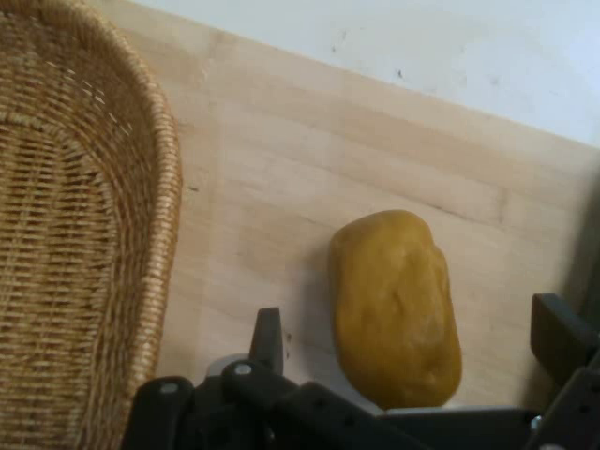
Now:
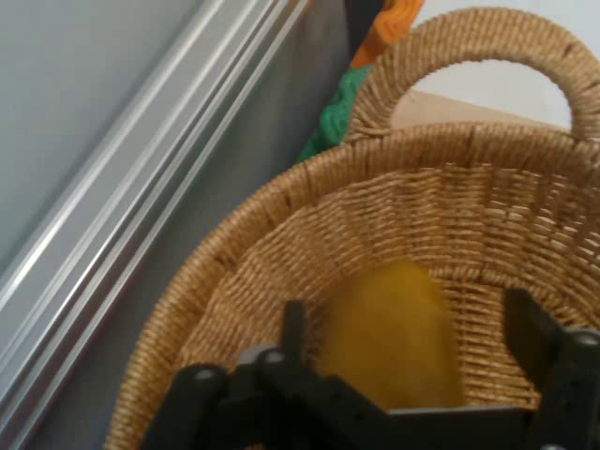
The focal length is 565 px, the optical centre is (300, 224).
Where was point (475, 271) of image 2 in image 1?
[3, 113]
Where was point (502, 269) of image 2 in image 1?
[25, 111]
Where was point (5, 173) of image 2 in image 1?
out of view
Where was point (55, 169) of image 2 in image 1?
out of view
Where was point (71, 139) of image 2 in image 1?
out of view
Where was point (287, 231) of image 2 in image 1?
out of view
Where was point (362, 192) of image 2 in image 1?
out of view
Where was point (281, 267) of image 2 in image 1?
out of view
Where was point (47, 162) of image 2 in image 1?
out of view
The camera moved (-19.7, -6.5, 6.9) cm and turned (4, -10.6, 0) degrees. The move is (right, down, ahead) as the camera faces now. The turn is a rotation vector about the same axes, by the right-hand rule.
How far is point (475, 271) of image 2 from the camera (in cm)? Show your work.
Same point in image 1: (3, 113)
Lens distortion: small
Corrected for the turn = (3, 113) rotated by (-4, 10.6, 0) degrees = (128, 160)
Parallax in x = 128 - 475 = -347 px
Pixels from centre = 128 - 300 = -172 px
Depth = (focal length × move right - pixels from centre × move ahead) / parallax = (565 × (-19.7) - (-172) × 6.9) / (-347) = (-11130.5 - (-1186.8)) / (-347) = -9943.7 / (-347) = 28.7 cm
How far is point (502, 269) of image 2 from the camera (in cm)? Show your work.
Same point in image 1: (25, 111)
Lens distortion: small
Corrected for the turn = (25, 111) rotated by (-4, 10.6, 0) degrees = (147, 158)
Parallax in x = 147 - 502 = -355 px
Pixels from centre = 147 - 300 = -153 px
Depth = (focal length × move right - pixels from centre × move ahead) / parallax = (565 × (-19.7) - (-153) × 6.9) / (-355) = (-11130.5 - (-1055.7)) / (-355) = -10074.8 / (-355) = 28.4 cm
